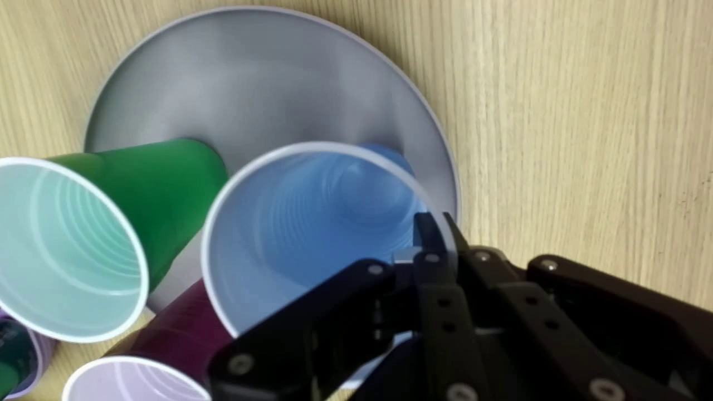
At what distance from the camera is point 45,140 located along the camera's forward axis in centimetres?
29.7

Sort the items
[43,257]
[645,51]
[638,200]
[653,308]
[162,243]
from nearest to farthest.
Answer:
[653,308]
[162,243]
[43,257]
[645,51]
[638,200]

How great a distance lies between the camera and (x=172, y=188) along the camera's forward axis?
0.214 m

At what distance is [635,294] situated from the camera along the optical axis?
0.346 ft

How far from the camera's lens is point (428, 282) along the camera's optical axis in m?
0.109

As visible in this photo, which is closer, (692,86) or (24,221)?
(24,221)

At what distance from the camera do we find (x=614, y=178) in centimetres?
26.4

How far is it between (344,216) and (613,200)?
178mm

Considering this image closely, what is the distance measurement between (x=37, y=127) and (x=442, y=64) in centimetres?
28.9

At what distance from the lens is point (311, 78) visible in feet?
0.847

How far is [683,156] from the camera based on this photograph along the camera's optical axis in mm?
254

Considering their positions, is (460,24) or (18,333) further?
(18,333)

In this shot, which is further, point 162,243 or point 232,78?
point 232,78

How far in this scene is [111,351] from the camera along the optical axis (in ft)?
0.685

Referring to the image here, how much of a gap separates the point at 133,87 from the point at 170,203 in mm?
109

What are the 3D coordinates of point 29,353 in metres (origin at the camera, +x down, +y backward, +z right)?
(0.134, -0.344, -0.280)

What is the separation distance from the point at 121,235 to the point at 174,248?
0.225 feet

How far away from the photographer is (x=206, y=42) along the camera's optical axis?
0.831ft

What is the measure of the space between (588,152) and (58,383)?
49.7cm

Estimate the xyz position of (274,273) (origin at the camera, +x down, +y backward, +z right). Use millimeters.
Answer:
(37, -193, -41)

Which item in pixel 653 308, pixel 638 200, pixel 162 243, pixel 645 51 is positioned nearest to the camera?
pixel 653 308

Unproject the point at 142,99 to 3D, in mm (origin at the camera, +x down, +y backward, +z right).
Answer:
(-64, -271, -145)

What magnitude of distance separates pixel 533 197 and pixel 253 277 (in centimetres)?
19.2
